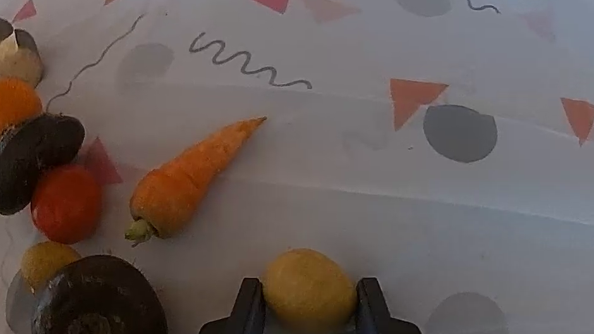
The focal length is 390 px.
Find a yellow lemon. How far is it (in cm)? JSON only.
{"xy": [310, 291], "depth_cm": 10.8}
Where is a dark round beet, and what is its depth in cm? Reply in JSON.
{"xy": [100, 326], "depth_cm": 9.9}
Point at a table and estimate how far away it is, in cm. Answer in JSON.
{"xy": [443, 187], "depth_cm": 14.0}
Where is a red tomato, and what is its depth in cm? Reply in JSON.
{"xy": [67, 202], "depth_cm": 12.3}
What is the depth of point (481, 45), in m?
0.171
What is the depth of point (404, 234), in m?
0.133
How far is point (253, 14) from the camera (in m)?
0.187
